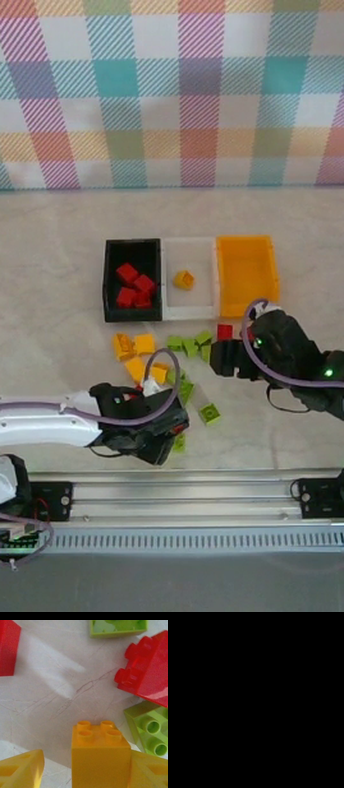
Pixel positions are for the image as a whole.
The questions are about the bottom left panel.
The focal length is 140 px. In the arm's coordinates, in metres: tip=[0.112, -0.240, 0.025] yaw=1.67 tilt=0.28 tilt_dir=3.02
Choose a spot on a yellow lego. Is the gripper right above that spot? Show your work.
Yellow lego: pixel (100, 757)
Spot straight below the gripper: (82, 756)
Offset right in the picture: about 0.008 m
Offset up in the picture: about 0.012 m
Picture right, in the arm's axes = (cos(yaw), sin(yaw)) = (cos(1.67), sin(1.67)) = (-0.099, 0.995)
Picture up, in the arm's axes = (-sin(yaw), cos(yaw)) = (-0.995, -0.099)
Move = offset right * picture right + offset up * picture up = 0.008 * (-0.099, 0.995) + 0.012 * (-0.995, -0.099) = (-0.013, 0.007) m
Goal = tip + move = (0.112, -0.240) + (-0.013, 0.007) = (0.099, -0.233) m
Length of the move = sqrt((-0.013)^2 + 0.007^2) = 0.015 m
Lined up (within 0.02 m)? 0.015 < 0.02, so yes
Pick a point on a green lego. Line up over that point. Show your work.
Green lego: pixel (161, 727)
Spot straight below the gripper: (82, 756)
Offset right in the picture: about 0.049 m
Offset up in the picture: about 0.023 m
Picture right, in the arm's axes = (cos(yaw), sin(yaw)) = (cos(1.67), sin(1.67)) = (-0.099, 0.995)
Picture up, in the arm's axes = (-sin(yaw), cos(yaw)) = (-0.995, -0.099)
Move = offset right * picture right + offset up * picture up = 0.049 * (-0.099, 0.995) + 0.023 * (-0.995, -0.099) = (-0.028, 0.046) m
Goal = tip + move = (0.112, -0.240) + (-0.028, 0.046) = (0.084, -0.194) m
Length of the move = sqrt((-0.028)^2 + 0.046^2) = 0.054 m
Lined up before moving (within 0.02 m)? 0.054 >= 0.02, so no
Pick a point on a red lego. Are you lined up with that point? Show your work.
Red lego: pixel (156, 667)
Spot straight below the gripper: (82, 756)
Offset right in the picture: about 0.033 m
Offset up in the picture: about 0.057 m
Picture right, in the arm's axes = (cos(yaw), sin(yaw)) = (cos(1.67), sin(1.67)) = (-0.099, 0.995)
Picture up, in the arm's axes = (-sin(yaw), cos(yaw)) = (-0.995, -0.099)
Move = offset right * picture right + offset up * picture up = 0.033 * (-0.099, 0.995) + 0.057 * (-0.995, -0.099) = (-0.060, 0.027) m
Goal = tip + move = (0.112, -0.240) + (-0.060, 0.027) = (0.052, -0.213) m
Length of the move = sqrt((-0.060)^2 + 0.027^2) = 0.066 m
Lined up (within 0.02 m)? 0.066 >= 0.02, so no
